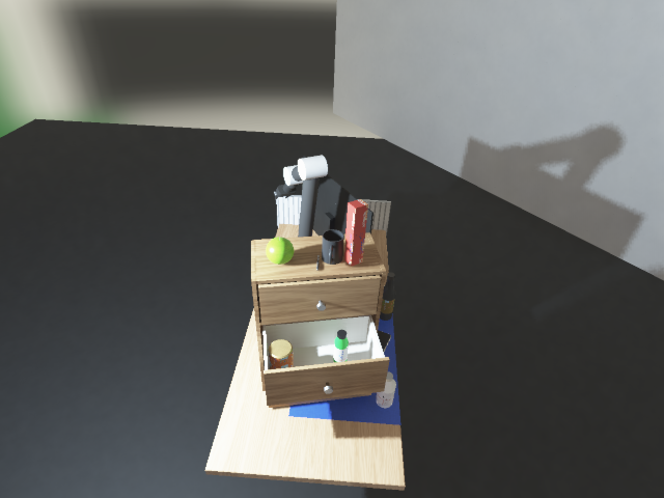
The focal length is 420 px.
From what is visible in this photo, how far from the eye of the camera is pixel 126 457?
2.13m

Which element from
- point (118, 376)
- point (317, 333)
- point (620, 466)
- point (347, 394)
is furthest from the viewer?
point (118, 376)

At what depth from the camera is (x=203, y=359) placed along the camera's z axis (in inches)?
104.06

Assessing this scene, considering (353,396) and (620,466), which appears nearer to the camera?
(353,396)

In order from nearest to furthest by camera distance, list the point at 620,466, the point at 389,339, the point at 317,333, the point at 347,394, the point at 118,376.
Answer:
the point at 347,394
the point at 317,333
the point at 389,339
the point at 620,466
the point at 118,376

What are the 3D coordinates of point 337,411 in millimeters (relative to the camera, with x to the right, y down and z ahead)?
(20, 557, 1436)

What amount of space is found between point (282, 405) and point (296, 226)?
114.1 centimetres

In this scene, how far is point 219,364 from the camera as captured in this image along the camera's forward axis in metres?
2.62

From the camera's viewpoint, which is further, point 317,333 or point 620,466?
point 620,466

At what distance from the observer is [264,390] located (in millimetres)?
1489

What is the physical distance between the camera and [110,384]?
97.37 inches

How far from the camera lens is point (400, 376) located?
2.59 m

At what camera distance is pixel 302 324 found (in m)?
1.36

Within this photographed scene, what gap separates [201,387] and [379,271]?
67.28 inches

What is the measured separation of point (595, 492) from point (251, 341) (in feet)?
6.14

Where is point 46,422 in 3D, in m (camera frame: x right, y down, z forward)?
(-1.548, 0.941, 2.266)

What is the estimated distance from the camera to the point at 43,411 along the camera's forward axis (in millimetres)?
2319

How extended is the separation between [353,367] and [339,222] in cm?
83.3

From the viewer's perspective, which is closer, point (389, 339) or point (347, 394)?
point (347, 394)

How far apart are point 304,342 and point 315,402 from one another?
0.22 metres

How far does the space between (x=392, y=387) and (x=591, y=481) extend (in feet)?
4.92

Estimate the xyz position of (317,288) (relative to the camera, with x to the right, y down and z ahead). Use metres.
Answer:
(-0.041, 0.117, 1.229)

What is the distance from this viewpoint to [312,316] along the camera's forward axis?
1294 mm
